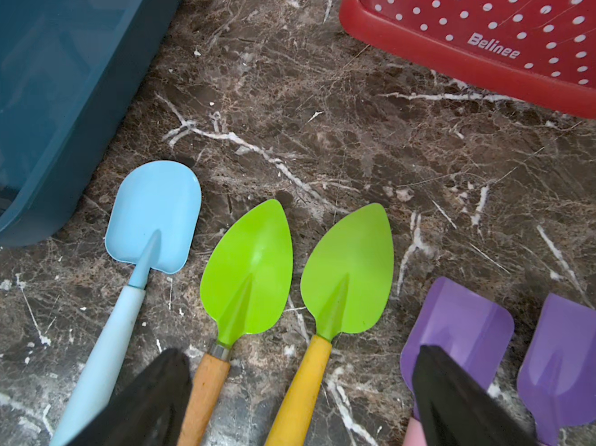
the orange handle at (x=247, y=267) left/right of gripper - Left
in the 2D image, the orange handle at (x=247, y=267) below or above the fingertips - Above
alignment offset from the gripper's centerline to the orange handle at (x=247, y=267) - Left 4.8 centimetres and down 8.1 centimetres
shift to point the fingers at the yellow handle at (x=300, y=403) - Left 0.2 centimetres and down 13.4 centimetres
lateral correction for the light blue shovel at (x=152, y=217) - Left 13.2 centimetres
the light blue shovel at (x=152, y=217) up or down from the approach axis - Down
